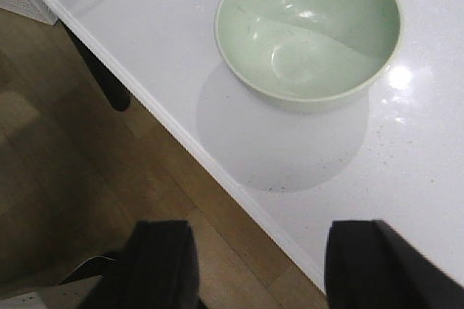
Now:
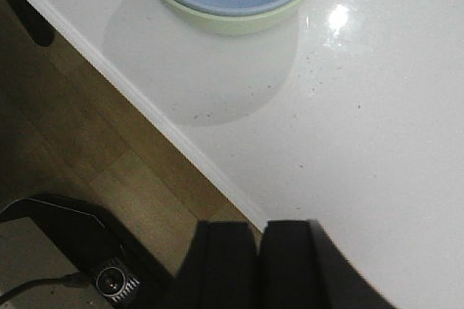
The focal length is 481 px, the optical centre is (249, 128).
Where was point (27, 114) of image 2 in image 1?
[103, 175]
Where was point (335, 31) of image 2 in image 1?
[404, 107]
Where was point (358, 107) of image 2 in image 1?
[430, 181]
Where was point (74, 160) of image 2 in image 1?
[144, 219]
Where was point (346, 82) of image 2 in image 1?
[416, 156]
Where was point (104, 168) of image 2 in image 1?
hidden
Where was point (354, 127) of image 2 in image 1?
[427, 201]
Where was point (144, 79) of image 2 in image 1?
[223, 153]
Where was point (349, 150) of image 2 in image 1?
[423, 224]
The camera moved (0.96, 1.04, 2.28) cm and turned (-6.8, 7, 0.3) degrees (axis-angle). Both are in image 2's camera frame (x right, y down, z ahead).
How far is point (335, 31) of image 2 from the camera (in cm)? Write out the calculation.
In image 1: (404, 107)
Lens distortion: small
Corrected for the turn = (404, 107) rotated by (6.8, -7, -0.3) degrees = (342, 50)
Shift in y = 50 − 31 = 19 px
Pixels from centre = 50 − 128 = -78 px
Depth = (focal length × move down − pixels from centre × move ahead) ÷ shift = (481 × 1.04 − (-78) × 2.28) ÷ 19 = (500.24 − (-177.84)) ÷ 19 = 678.08 ÷ 19 = 35.7 cm
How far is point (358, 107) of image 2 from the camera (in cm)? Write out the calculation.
In image 1: (430, 181)
Lens distortion: small
Corrected for the turn = (430, 181) rotated by (6.8, -7, -0.3) degrees = (365, 122)
Shift in y = 122 − 107 = 15 px
Pixels from centre = 122 − 128 = -6 px
Depth = (focal length × move down − pixels from centre × move ahead) ÷ shift = (481 × 1.04 − (-6) × 2.28) ÷ 15 = (500.24 − (-13.68)) ÷ 15 = 513.92 ÷ 15 = 34.3 cm
